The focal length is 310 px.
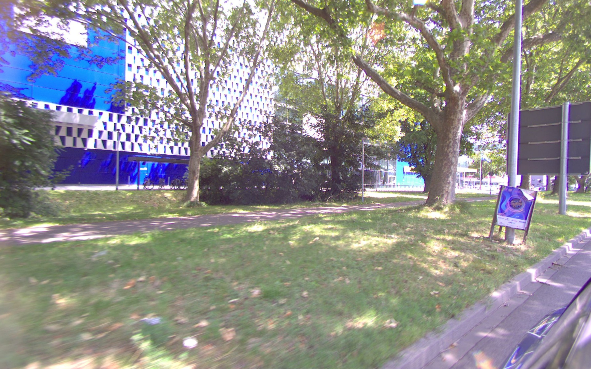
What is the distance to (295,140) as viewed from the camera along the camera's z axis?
22.2 meters

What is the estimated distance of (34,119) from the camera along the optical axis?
12.1 meters

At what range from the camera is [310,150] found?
20989mm

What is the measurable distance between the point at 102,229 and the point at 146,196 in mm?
13022

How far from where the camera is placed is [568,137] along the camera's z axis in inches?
550

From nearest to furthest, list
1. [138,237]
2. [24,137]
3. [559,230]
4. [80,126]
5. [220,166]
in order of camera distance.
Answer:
[138,237]
[559,230]
[24,137]
[220,166]
[80,126]

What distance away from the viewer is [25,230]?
9.07 metres

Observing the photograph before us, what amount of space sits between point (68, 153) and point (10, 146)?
14.1 metres

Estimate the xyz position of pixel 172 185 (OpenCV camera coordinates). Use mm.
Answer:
(-10005, 338, 25762)

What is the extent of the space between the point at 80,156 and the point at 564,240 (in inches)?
1190

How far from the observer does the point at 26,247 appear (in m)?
6.28

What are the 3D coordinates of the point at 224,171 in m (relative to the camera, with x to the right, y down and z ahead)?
(-4.31, -0.58, 19.56)

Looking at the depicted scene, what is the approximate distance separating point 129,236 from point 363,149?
17691 mm

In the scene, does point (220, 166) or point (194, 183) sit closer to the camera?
point (194, 183)

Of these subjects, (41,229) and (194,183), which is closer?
(41,229)

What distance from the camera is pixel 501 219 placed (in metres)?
6.83

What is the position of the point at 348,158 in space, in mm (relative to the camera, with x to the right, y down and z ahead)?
(5065, -1957, 27232)

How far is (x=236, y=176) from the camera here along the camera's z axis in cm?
2110

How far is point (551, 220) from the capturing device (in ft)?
33.3

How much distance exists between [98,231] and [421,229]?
29.9 ft

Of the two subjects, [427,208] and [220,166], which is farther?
[220,166]

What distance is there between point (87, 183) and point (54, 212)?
11.9 m

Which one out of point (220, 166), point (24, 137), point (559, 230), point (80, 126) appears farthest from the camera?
point (80, 126)
